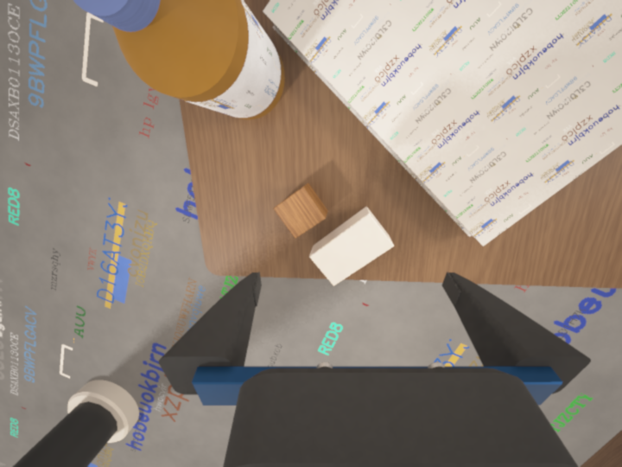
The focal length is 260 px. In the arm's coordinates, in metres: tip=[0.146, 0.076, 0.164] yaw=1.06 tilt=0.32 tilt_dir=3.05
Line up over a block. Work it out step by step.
Block: pixel (351, 246)
Going straight down, the gripper lands at: (350, 229)
Error right in the picture ≈ 0.001 m
Error up in the picture ≈ -0.016 m
Picture right, in the arm's axes = (cos(yaw), sin(yaw)) = (cos(1.06), sin(1.06)) = (0.489, 0.872)
Picture up, in the arm's axes = (-sin(yaw), cos(yaw)) = (-0.872, 0.489)
Move = error right × picture right + error up × picture up = 0.001 × (0.489, 0.872) + (-0.016) × (-0.872, 0.489) = (0.014, -0.007) m
New position = tip + move = (0.146, 0.076) + (0.014, -0.007) = (0.160, 0.069) m
Distance to move = √(0.014² + (-0.007)²) = 0.016 m
Already lined up (within 0.02 m)? 0.016 < 0.02, so yes
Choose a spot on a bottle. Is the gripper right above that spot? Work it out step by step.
Bottle: pixel (198, 52)
Going straight down, the gripper lands at: (350, 229)
Error right in the picture ≈ -0.076 m
Error up in the picture ≈ 0.107 m
Picture right, in the arm's axes = (cos(yaw), sin(yaw)) = (cos(1.06), sin(1.06)) = (0.489, 0.872)
Picture up, in the arm's axes = (-sin(yaw), cos(yaw)) = (-0.872, 0.489)
Move = error right × picture right + error up × picture up = -0.076 × (0.489, 0.872) + 0.107 × (-0.872, 0.489) = (-0.130, -0.014) m
New position = tip + move = (0.146, 0.076) + (-0.130, -0.014) = (0.016, 0.062) m
Distance to move = √((-0.130)² + (-0.014)²) = 0.131 m
Lined up (within 0.02 m)? 0.131 ≥ 0.02, so no
